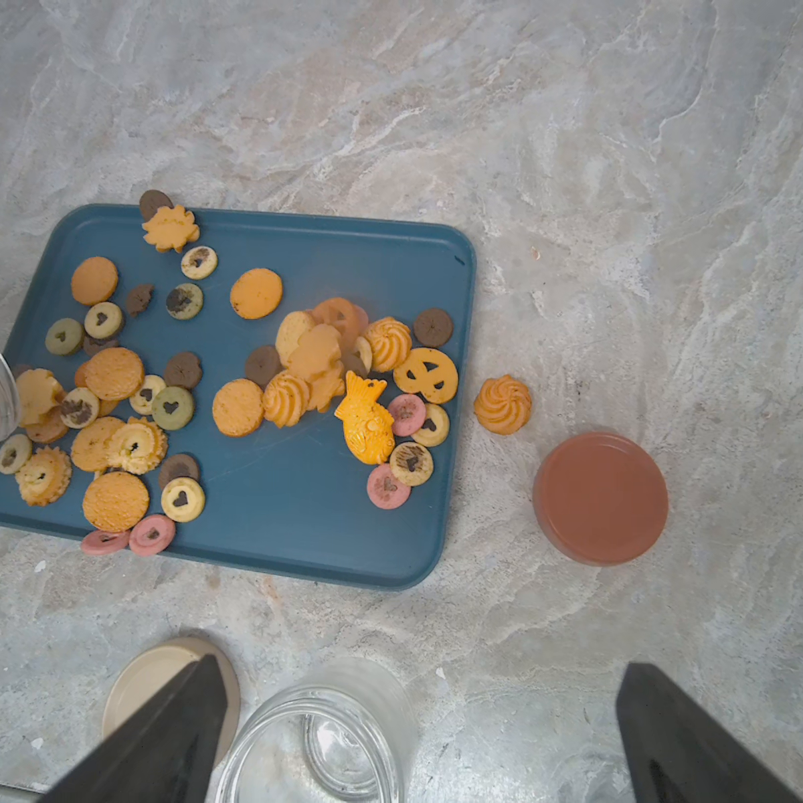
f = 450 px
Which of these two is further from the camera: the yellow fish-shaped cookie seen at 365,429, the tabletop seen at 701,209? the tabletop
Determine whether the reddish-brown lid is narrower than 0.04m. no
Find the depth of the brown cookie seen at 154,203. about 0.394m
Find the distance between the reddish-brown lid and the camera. about 0.296m
